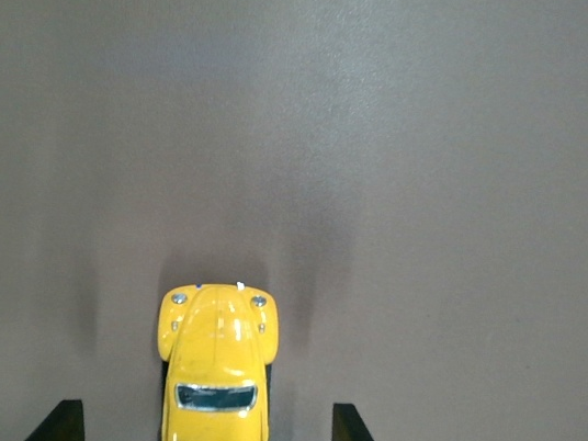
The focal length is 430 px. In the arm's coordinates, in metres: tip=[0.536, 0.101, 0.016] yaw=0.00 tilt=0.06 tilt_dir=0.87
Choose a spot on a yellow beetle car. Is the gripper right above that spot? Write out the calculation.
Yellow beetle car: pixel (218, 329)
Going straight down, the gripper lands at: (211, 411)
Gap right in the picture ≈ 0.003 m
Gap up in the picture ≈ 0.034 m
Picture right, in the arm's axes = (cos(yaw), sin(yaw)) = (cos(0.00), sin(0.00)) = (1.000, 0.000)
Picture up, in the arm's axes = (-sin(yaw), cos(yaw)) = (0.000, 1.000)
Move = gap right × picture right + gap up × picture up = 0.003 × (1.000, 0.000) + 0.034 × (0.000, 1.000) = (0.003, 0.034) m
Goal = tip + move = (0.536, 0.101) + (0.003, 0.034) = (0.539, 0.135) m
Length of the move = √(0.003² + 0.034²) = 0.034 m
Lined up (within 0.02 m)? 0.034 ≥ 0.02, so no
